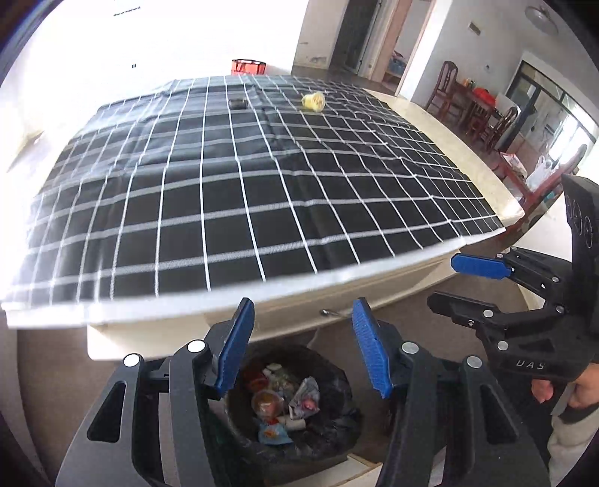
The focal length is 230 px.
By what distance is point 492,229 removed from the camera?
1.125 ft

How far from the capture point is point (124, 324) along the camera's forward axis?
0.482ft

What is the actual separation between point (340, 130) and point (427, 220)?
0.239 meters

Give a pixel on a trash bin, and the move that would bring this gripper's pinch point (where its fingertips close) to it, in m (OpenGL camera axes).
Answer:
(330,423), offset (0.052, -0.303, -0.215)

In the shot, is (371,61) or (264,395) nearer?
(264,395)

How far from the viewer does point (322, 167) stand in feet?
0.994

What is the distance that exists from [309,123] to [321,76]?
9.364 ft

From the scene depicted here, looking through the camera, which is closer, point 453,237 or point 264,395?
point 453,237

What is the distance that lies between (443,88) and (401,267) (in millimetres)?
3664

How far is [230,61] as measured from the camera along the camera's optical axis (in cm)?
163.7

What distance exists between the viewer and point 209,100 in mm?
399

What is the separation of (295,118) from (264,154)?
0.521 feet

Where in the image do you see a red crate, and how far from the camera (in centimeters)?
(248, 66), 155.3 centimeters

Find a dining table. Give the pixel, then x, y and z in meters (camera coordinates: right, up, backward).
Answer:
(465, 91), at (2.524, 2.430, -2.277)

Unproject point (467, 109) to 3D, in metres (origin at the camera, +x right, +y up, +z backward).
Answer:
(2.753, 2.320, -2.575)

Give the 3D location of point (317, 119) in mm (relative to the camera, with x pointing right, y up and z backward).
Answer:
(29, 259, -412)

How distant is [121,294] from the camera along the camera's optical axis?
154mm

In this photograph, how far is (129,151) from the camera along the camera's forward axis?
10.17 inches

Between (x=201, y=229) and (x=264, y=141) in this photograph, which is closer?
(x=201, y=229)

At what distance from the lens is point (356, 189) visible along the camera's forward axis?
0.295 meters
